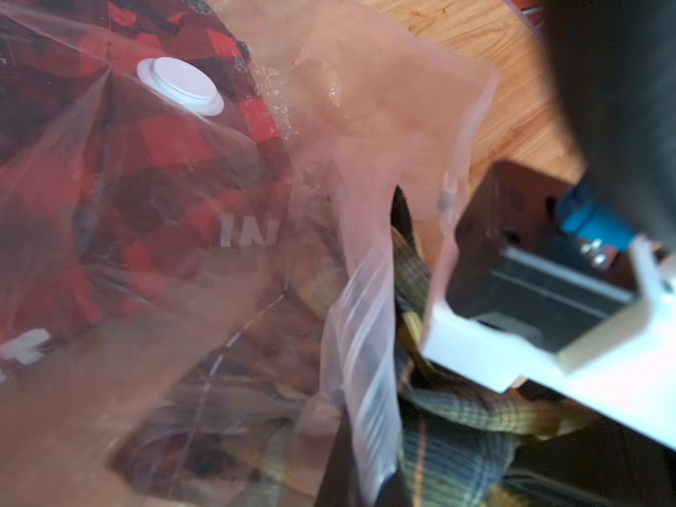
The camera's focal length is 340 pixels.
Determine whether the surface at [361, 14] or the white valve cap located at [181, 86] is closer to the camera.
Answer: white valve cap located at [181, 86]
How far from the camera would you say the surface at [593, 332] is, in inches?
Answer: 3.1
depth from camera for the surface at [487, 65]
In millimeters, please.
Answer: 380
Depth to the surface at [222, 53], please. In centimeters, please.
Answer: 28.1
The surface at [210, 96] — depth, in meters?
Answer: 0.250
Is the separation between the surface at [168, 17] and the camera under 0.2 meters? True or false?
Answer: false
